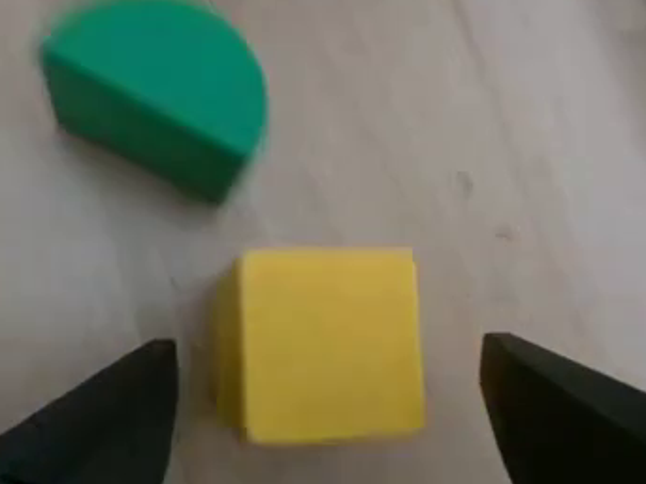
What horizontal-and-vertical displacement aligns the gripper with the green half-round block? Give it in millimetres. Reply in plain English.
The end effector points straight at the green half-round block after shifting 27mm left and 47mm up.
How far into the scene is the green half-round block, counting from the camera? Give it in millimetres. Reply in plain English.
The green half-round block sits 96mm from the camera.
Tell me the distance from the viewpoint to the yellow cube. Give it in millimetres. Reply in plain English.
The yellow cube lies at roughly 96mm from the camera.
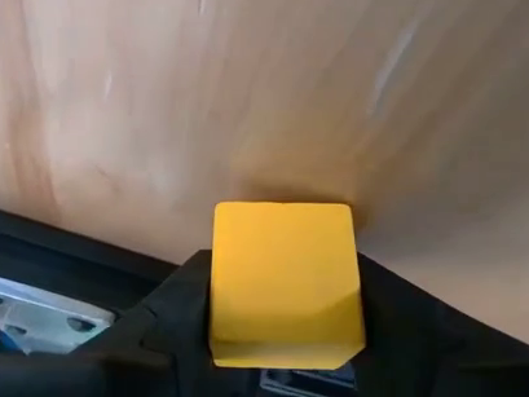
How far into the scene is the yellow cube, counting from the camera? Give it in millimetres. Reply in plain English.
The yellow cube sits 82mm from the camera.
